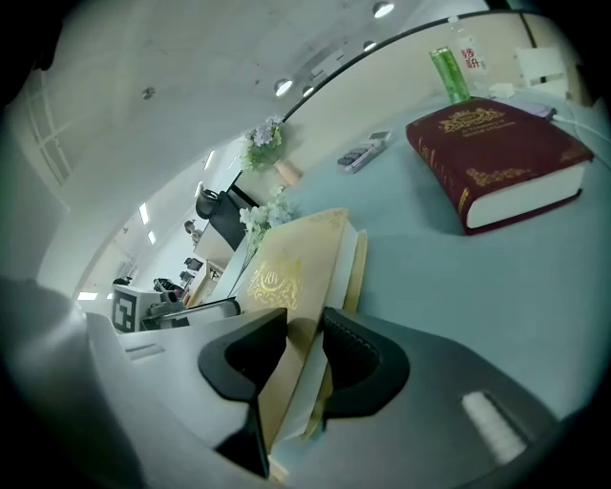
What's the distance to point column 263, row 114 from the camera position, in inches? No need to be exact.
151 inches

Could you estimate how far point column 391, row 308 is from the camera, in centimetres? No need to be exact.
11 centimetres

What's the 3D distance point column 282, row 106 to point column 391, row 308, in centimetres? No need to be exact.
718 centimetres

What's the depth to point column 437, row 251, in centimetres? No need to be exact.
10 centimetres

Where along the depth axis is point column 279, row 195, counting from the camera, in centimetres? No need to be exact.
75 centimetres

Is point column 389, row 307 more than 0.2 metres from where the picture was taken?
No

